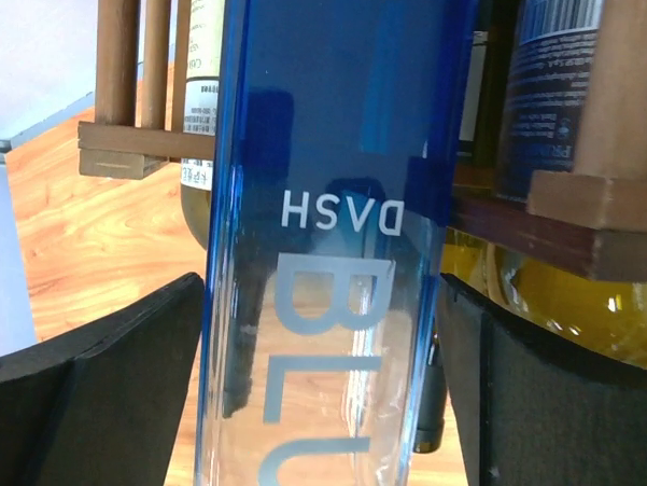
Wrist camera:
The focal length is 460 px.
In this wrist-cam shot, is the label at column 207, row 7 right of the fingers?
no

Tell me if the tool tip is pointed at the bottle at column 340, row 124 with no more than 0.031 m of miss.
no

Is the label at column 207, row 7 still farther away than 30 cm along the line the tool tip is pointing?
no

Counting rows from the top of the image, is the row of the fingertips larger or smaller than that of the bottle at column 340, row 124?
larger

